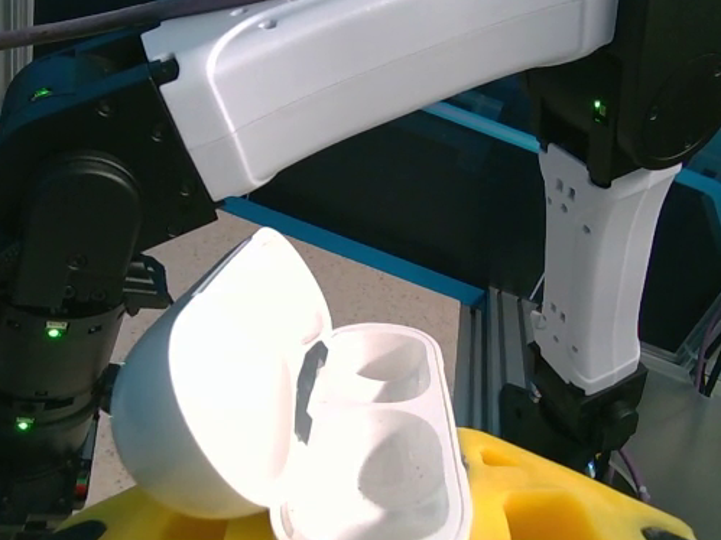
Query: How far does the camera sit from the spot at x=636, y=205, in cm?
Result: ~30.7 centimetres
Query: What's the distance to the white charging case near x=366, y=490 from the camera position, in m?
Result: ~0.065 metres
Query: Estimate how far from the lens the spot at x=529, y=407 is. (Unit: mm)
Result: ~568 millimetres
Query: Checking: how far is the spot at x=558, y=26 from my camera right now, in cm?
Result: ~22.1 centimetres
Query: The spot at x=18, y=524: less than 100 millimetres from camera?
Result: No
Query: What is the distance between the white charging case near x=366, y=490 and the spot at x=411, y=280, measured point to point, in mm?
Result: ~701 millimetres
